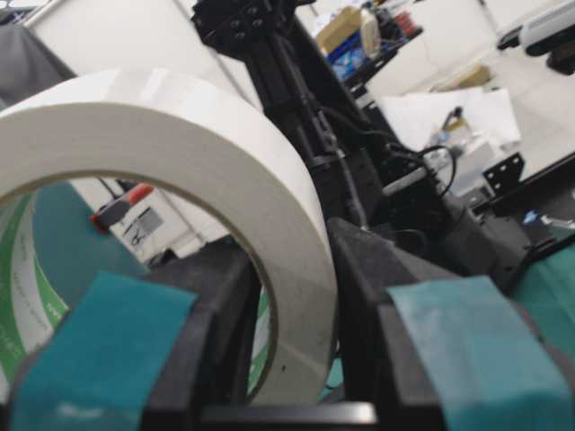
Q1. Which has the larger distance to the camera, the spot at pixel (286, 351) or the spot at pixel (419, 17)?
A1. the spot at pixel (419, 17)

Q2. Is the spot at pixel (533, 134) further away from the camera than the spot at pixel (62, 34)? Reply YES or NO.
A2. NO

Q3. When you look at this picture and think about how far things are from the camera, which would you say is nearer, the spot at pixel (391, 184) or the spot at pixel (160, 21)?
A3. the spot at pixel (391, 184)

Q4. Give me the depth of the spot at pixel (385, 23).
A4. 2.86m

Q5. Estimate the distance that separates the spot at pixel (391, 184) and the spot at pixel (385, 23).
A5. 2.45m

